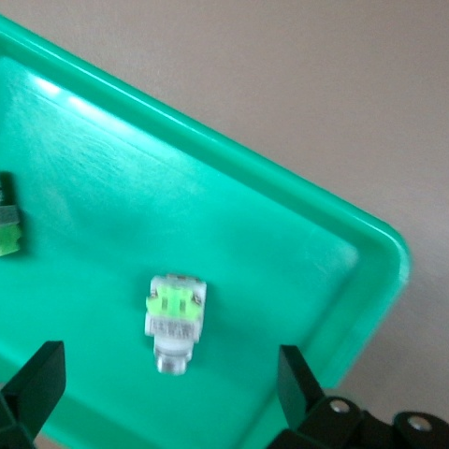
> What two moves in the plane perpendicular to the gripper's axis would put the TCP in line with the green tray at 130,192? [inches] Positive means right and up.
[-1.4, 3.1]
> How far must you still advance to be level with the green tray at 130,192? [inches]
4.0
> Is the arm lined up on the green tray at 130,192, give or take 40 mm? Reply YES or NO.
NO
